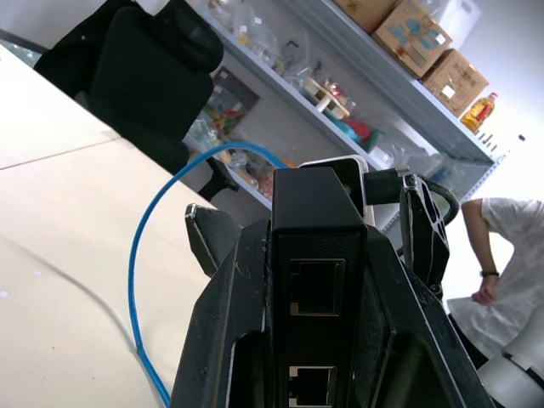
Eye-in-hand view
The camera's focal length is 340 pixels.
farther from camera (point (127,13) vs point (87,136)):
Point (127,13).
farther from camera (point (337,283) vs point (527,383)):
Point (527,383).
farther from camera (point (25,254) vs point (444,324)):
Point (25,254).
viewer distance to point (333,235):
6.9 cm.
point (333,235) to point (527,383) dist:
34.7 cm.
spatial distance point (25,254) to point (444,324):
31.1 cm.
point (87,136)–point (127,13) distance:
58.5 cm.
